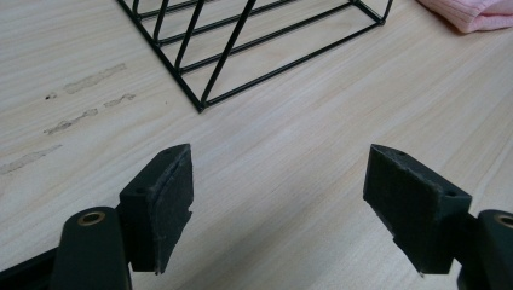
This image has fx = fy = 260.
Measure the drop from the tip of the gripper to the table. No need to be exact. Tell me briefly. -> The fingertips are 4 cm off the table.
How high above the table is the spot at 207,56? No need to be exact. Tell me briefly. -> The spot at 207,56 is 0 cm above the table.
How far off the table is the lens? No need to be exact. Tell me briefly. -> The camera is 14 cm above the table.
